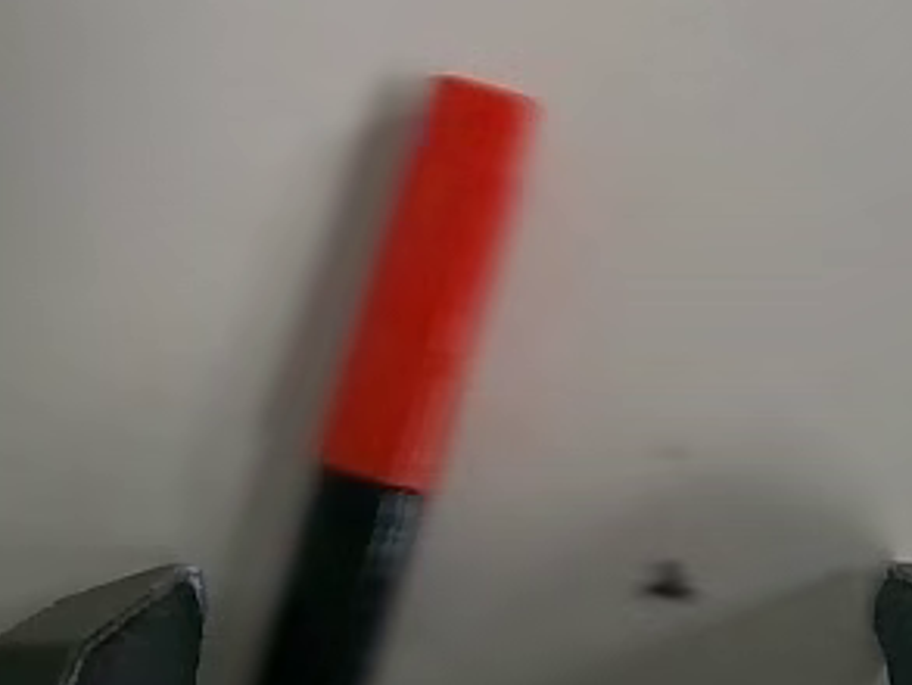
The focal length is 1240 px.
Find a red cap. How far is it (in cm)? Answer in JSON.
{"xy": [393, 409], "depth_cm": 10.4}
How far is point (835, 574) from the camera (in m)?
0.108
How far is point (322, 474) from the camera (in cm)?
10.6
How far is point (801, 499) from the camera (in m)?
0.108
